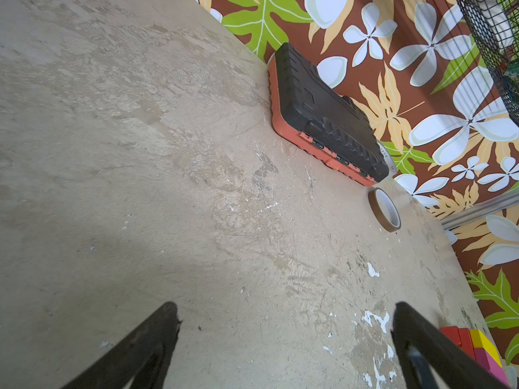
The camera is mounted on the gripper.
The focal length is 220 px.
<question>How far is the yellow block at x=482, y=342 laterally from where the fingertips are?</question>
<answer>314 mm to the right</answer>
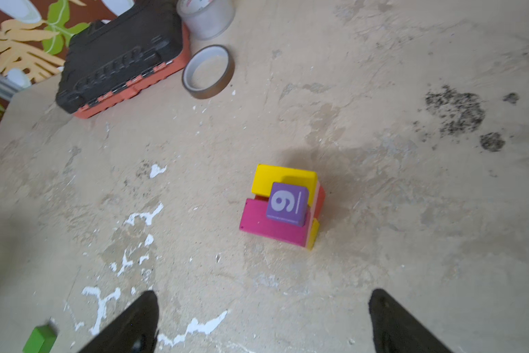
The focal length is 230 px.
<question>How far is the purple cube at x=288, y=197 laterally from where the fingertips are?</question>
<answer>24 mm to the right</answer>
